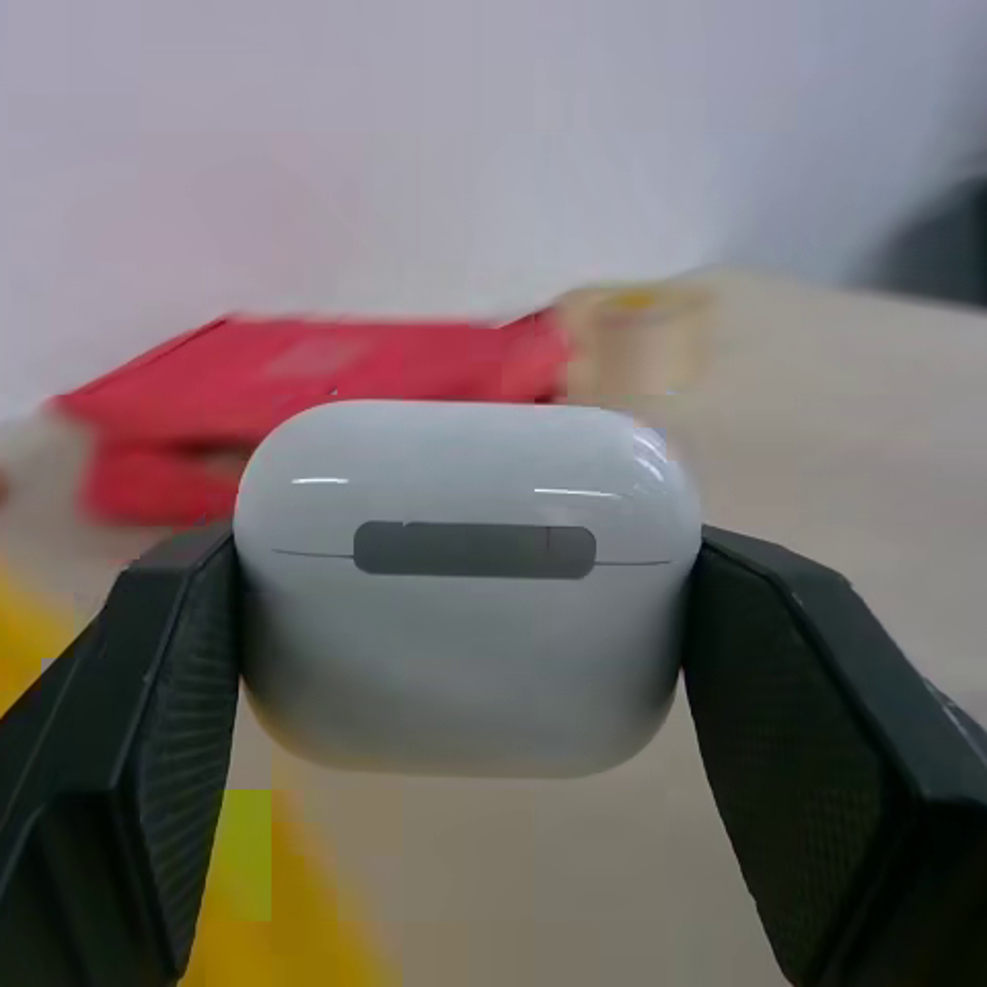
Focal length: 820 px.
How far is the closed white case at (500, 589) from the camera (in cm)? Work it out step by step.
Real size ≈ 4.8 cm
Edges: (245, 583), (685, 595)
Size in the image = sqrt((685 - 245)^2 + (595 - 583)^2) = 440 px
Depth = focal length * real size / size in the image = 820 * 4.8 / 440 = 8.9 cm
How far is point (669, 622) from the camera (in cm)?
8.8
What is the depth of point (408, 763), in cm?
9.1
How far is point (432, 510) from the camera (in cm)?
8.5
